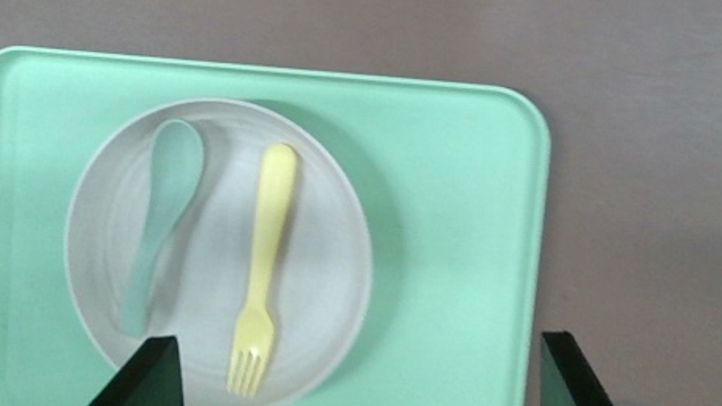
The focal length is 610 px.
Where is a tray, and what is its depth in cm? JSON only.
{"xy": [446, 160], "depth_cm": 37.7}
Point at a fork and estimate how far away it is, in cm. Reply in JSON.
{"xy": [256, 329], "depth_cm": 38.9}
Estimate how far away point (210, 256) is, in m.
0.397
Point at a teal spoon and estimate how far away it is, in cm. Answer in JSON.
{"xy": [179, 150], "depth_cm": 38.0}
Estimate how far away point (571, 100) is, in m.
0.369
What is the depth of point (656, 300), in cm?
36.7
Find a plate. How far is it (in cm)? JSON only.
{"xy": [319, 297], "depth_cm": 39.0}
